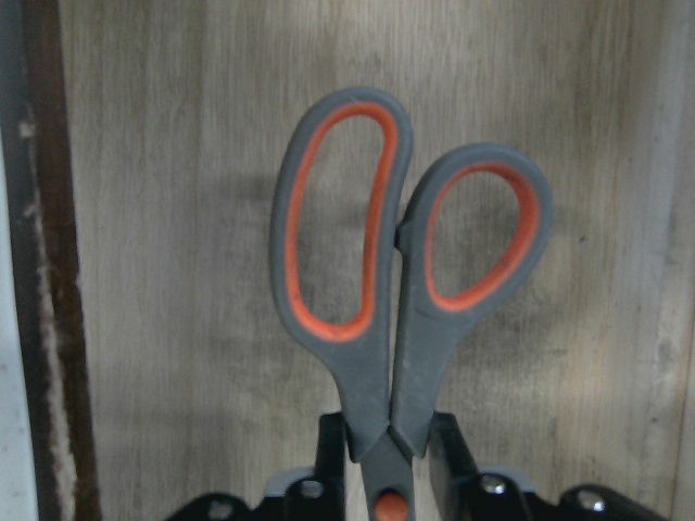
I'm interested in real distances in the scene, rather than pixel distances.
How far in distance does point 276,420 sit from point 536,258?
0.394 ft

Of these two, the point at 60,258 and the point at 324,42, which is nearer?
the point at 60,258

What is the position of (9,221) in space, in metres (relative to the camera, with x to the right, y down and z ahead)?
(-0.077, -0.009, 0.114)

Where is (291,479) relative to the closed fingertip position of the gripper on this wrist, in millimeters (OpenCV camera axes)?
(-27, 0, -27)

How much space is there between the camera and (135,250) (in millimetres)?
201

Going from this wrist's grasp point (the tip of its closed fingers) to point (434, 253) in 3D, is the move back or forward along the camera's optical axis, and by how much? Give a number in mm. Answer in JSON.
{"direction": "forward", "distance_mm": 26}

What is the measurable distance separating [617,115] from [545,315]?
7.4 cm

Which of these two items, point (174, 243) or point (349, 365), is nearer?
point (349, 365)

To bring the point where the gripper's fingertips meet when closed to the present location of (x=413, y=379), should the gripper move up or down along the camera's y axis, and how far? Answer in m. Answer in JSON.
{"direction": "up", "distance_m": 0.025}

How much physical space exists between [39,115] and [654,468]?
19.1 centimetres

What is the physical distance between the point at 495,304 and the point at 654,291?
0.050 meters

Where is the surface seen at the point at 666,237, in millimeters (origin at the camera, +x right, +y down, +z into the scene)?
(92, -7, 146)

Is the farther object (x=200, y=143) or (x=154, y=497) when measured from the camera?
(x=154, y=497)

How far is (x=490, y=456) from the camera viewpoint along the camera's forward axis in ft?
0.633

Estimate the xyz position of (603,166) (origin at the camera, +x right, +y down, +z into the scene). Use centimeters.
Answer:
(8.9, -3.3, 17.6)

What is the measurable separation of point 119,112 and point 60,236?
94 millimetres

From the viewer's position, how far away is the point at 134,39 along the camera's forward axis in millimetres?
192

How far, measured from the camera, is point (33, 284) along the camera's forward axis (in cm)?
11.7

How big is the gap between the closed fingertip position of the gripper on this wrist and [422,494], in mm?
53

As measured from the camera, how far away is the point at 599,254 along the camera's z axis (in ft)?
0.588

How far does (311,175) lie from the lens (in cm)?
18.9

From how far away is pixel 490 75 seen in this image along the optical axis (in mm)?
177

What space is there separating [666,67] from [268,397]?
0.584 feet

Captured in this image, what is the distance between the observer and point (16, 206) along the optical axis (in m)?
0.114

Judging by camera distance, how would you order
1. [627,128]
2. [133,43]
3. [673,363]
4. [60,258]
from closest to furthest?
[60,258], [673,363], [627,128], [133,43]

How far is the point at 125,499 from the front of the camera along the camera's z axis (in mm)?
215

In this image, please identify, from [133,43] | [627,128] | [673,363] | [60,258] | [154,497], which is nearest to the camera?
[60,258]
